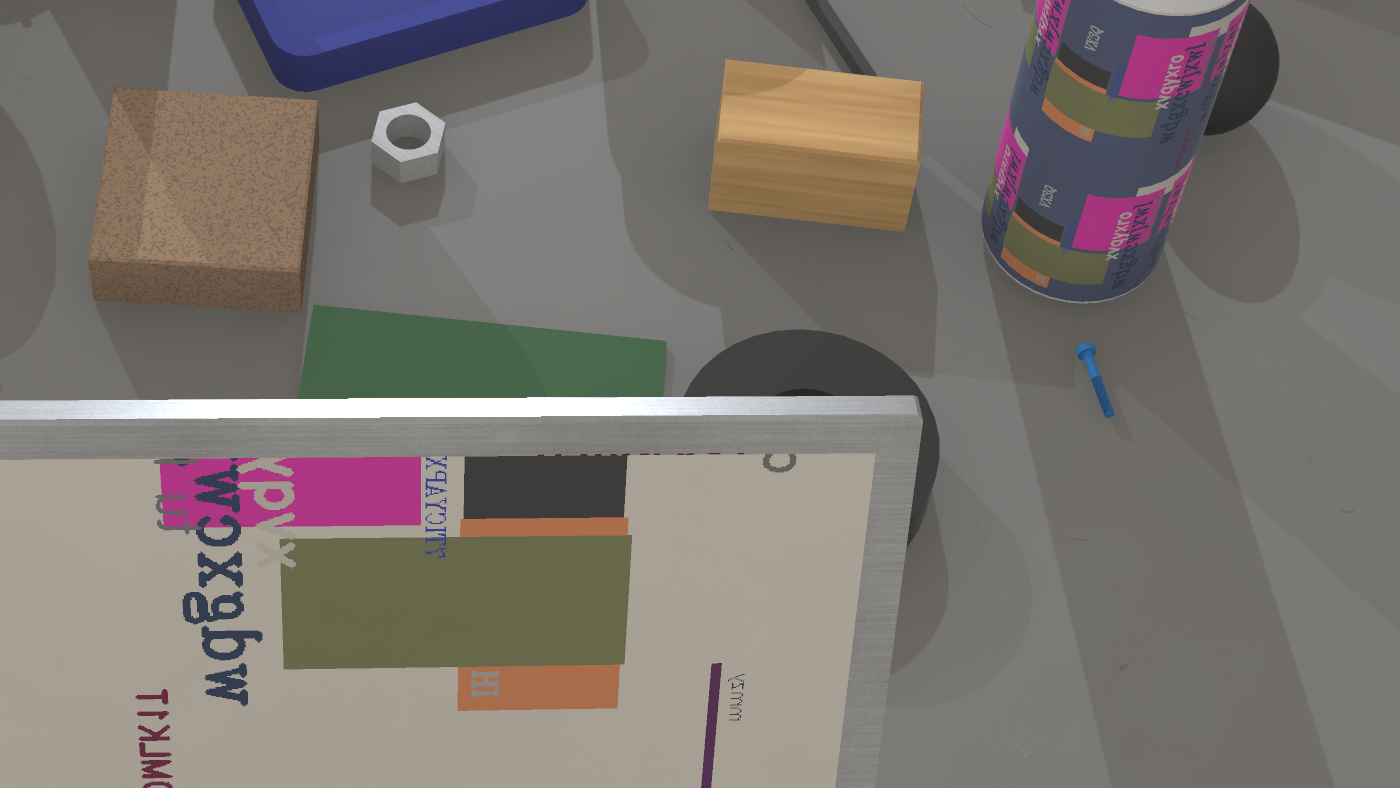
From where this photo was taken, how far away is the bolt at (1095,376) in mm? 864 mm
what is distance of the nut at (408,126) to the camera
(in mm) 892 mm
Guess how far the box at (205,200) is from the lens. (in mm) 852 mm
please estimate depth for the block at (816,145)
(in mm) 864 mm
How far is the spot at pixel (859,120) beyond the spot at pixel (811,604) as seen from the camera in mm? 218 mm
